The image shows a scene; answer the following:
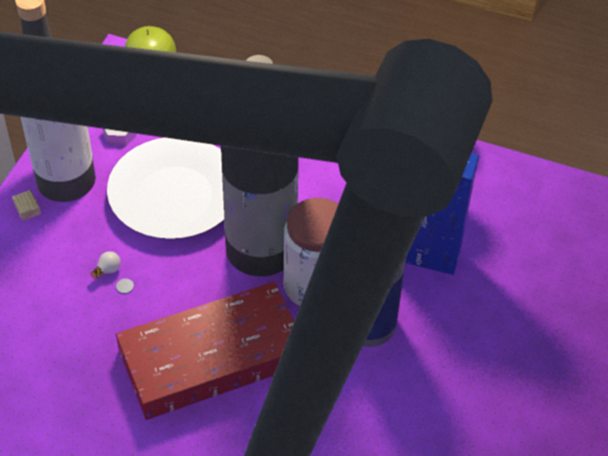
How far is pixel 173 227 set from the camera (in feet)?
5.005

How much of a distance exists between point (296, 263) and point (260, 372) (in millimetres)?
130

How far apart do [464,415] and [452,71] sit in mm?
786

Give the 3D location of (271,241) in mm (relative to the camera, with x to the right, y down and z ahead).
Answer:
(-38, 16, 1441)

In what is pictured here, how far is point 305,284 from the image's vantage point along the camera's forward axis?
4.662 ft

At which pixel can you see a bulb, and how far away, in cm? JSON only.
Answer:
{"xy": [106, 264], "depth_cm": 147.2}

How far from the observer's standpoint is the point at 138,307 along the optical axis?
4.793 ft

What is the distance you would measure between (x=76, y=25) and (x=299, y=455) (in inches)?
92.28

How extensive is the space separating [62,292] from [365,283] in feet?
2.588

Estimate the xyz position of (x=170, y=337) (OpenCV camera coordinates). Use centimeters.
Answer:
(-15.1, 12.4, 139.2)

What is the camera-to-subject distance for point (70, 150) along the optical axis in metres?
1.493

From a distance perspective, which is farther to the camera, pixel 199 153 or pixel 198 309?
pixel 199 153

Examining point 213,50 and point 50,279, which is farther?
point 213,50

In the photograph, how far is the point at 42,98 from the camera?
2.409 feet

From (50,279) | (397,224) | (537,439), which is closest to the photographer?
(397,224)

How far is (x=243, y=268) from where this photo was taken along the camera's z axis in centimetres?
148.7

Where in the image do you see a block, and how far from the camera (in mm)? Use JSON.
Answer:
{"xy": [27, 205], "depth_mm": 1533}

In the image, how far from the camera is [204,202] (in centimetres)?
155.8

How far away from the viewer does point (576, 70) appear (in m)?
3.064
